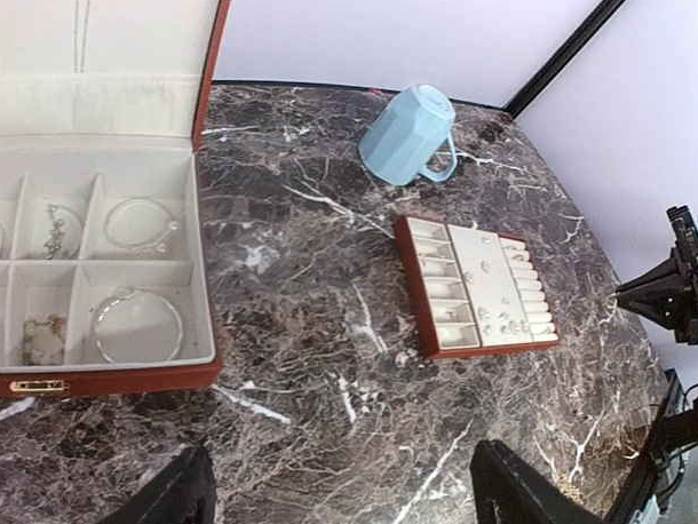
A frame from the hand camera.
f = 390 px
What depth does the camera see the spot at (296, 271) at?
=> 35.0 cm
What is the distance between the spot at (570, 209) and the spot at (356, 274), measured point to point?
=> 56.5 cm
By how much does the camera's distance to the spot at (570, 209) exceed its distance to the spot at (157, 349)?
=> 45.6 cm
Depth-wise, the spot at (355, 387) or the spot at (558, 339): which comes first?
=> the spot at (355, 387)
